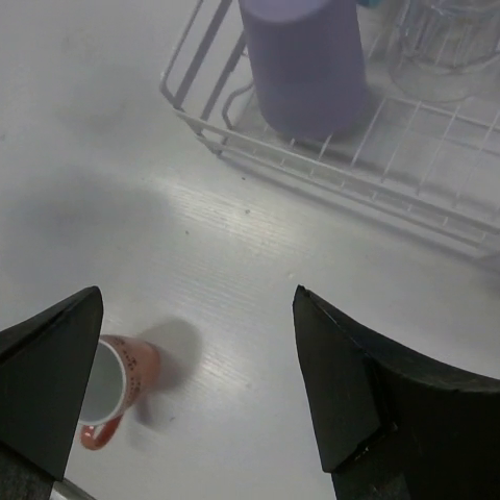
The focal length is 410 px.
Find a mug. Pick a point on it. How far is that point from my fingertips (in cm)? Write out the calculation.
Where the fingertips would meet: pixel (195, 298), depth ≈ 14.9 cm
Mug: pixel (126, 364), depth ≈ 32.0 cm
Forward = object depth − fingertip depth = 32.0 − 14.9 = 17.1 cm
Right of the fingertips ≈ -6.0 cm
Down from the fingertips ≈ 7.3 cm
Total distance = √(forward² + right² + down²) = √(17.1² + (-6.0)² + 7.3²) = 19.5 cm
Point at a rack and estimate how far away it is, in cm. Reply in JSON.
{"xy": [444, 172], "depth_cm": 34.2}
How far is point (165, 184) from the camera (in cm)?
42.0
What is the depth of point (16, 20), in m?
0.514
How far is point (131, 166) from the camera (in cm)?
43.5
